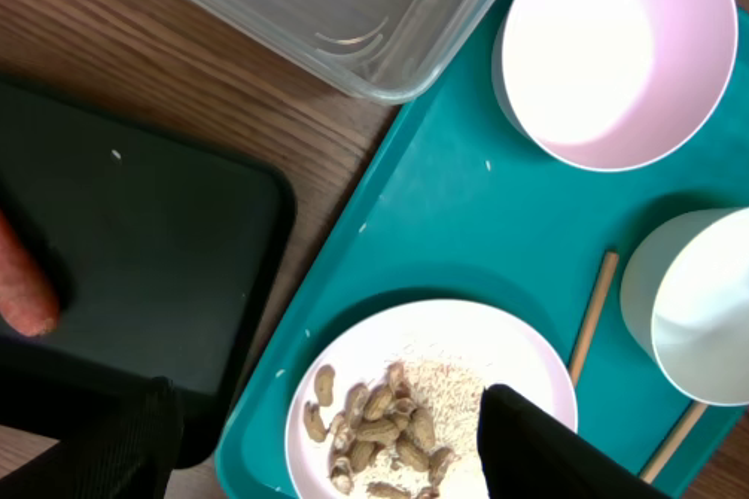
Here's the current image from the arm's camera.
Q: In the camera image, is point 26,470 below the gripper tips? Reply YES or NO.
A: YES.
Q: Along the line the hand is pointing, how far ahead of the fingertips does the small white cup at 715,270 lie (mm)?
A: 198 millimetres from the fingertips.
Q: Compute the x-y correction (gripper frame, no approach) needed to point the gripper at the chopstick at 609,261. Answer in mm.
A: It's 175 millimetres right and 77 millimetres down.
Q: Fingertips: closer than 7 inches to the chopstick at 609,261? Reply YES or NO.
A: NO
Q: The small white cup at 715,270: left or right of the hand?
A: Confirmed: right.
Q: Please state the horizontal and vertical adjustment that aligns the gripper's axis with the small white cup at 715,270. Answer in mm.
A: You'd move 249 millimetres right and 86 millimetres down.
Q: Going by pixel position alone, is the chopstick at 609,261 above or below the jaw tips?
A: In the photo, the chopstick at 609,261 is above the jaw tips.
